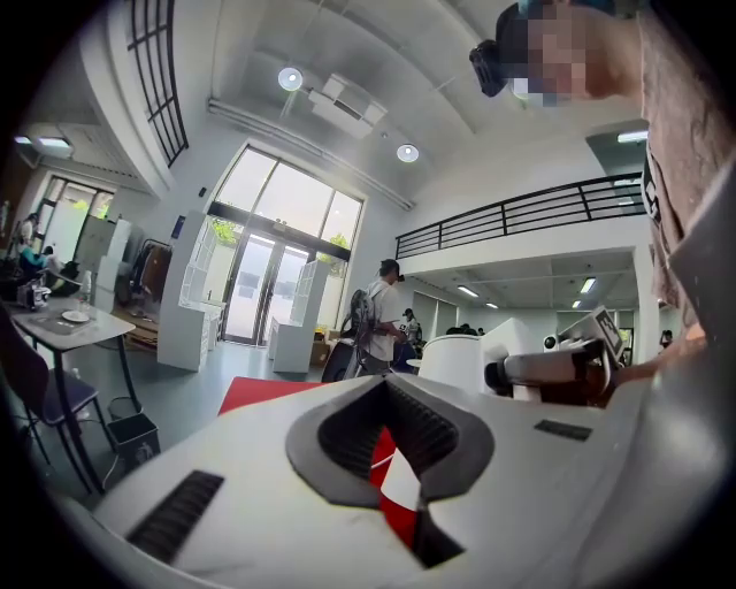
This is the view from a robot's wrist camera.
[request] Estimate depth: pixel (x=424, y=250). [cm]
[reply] 398.0cm
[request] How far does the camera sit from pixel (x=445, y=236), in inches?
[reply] 140.1in
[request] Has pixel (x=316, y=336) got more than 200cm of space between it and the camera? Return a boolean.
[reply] True
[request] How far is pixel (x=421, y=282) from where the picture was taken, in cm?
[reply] 533.5cm
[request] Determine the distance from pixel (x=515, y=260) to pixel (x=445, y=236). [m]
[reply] 1.613m
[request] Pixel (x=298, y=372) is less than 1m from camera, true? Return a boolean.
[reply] False
